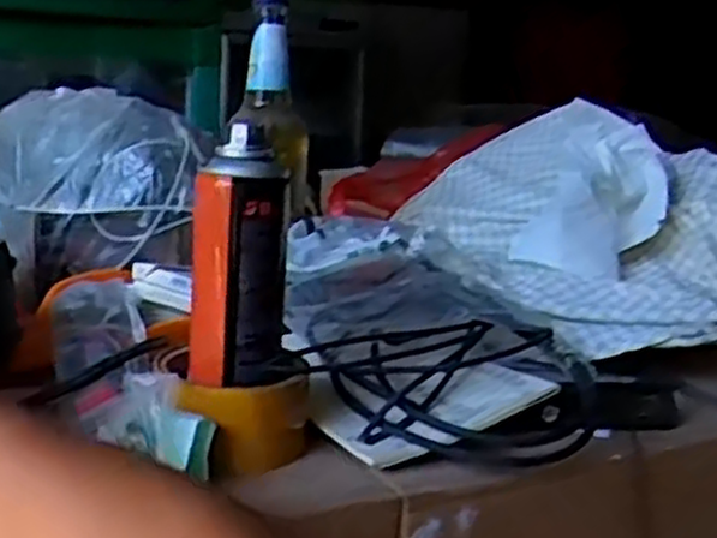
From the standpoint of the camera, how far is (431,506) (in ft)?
1.636

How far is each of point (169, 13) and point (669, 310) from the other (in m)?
1.020

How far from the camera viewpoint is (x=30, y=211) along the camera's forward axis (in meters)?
0.744

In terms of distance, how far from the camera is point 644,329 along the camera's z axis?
662 millimetres

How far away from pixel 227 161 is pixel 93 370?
0.155m

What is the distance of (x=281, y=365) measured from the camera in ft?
1.748

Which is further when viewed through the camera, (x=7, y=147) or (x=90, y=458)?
(x=7, y=147)

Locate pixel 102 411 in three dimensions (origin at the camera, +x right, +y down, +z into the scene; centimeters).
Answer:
(-13.9, 7.7, 50.4)

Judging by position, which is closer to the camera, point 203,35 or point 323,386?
point 323,386

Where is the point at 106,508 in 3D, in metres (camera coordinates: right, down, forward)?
(-0.087, 0.083, 0.321)

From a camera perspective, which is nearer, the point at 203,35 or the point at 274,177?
the point at 274,177

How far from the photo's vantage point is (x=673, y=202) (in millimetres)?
781

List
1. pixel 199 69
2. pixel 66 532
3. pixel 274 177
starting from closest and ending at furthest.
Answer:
pixel 66 532, pixel 274 177, pixel 199 69

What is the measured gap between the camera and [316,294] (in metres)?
0.670

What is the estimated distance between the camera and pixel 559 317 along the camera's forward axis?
687mm

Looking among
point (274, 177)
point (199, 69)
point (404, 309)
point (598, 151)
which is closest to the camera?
point (274, 177)

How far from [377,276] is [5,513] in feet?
1.423

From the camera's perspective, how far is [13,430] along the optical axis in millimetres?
329

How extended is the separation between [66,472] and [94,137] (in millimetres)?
496

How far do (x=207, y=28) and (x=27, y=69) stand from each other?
429mm

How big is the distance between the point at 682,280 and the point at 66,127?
1.724ft

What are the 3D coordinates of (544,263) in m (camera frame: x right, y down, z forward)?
(0.152, -0.004, 0.774)

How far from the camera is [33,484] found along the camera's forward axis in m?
0.321
